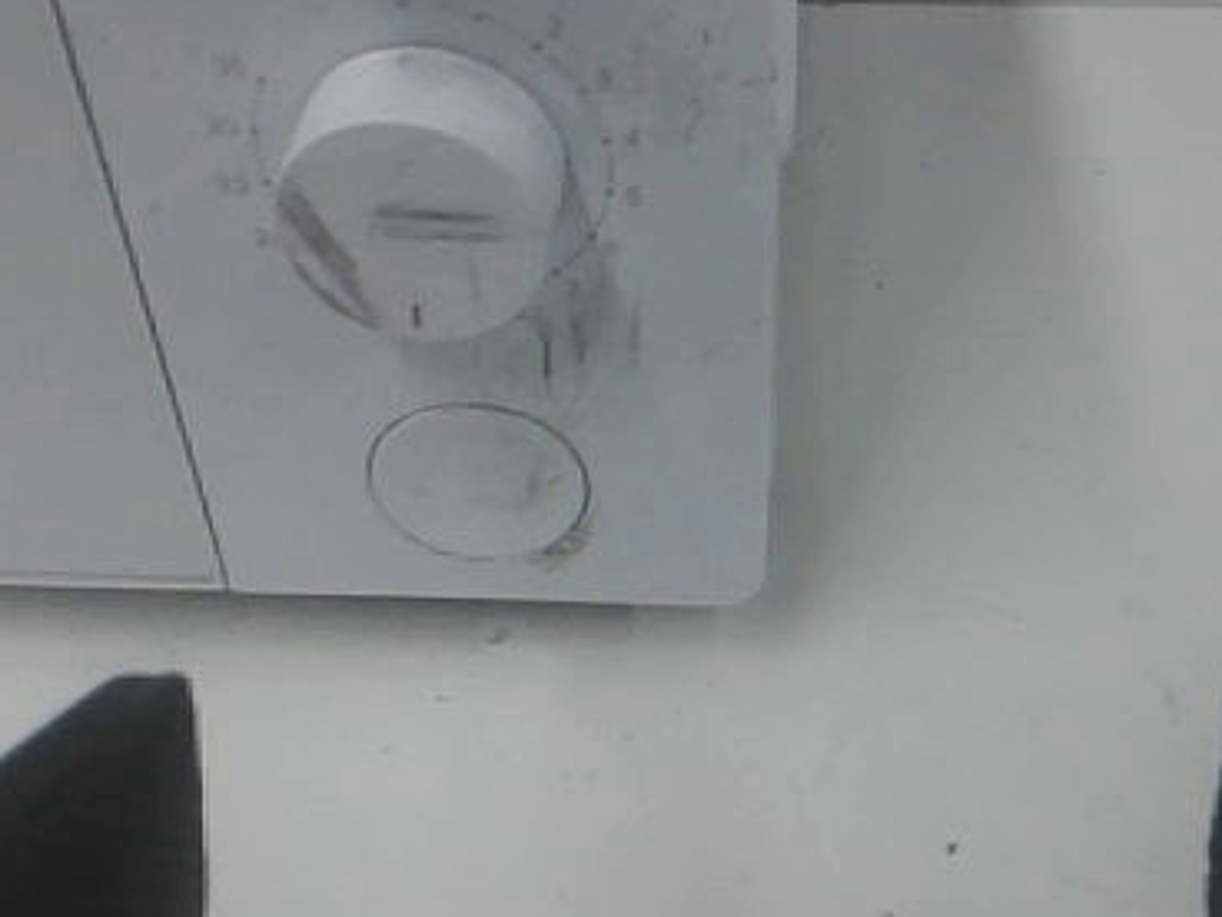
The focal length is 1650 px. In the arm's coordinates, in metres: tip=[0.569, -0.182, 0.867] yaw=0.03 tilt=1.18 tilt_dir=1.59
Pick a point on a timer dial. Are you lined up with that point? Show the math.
Timer dial: at (426, 191)
Going straight down, the gripper lands: below the image
Error right in the image: about -0.034 m
Error up in the image: about 0.106 m
Image right, in the arm's axes = (cos(yaw), sin(yaw)) = (cos(0.03), sin(0.03)) = (1.000, 0.030)
Image up, in the arm's axes = (-sin(yaw), cos(yaw)) = (-0.030, 1.000)
Move = error right * image right + error up * image up = -0.034 * (1.000, 0.030) + 0.106 * (-0.030, 1.000) = (-0.037, 0.105) m
Target = tip + move = (0.569, -0.182) + (-0.037, 0.105) = (0.532, -0.077) m
Distance to move = sqrt((-0.037)^2 + 0.105^2) = 0.111 m
Lined up (within 0.02 m)? 0.111 >= 0.02, so no
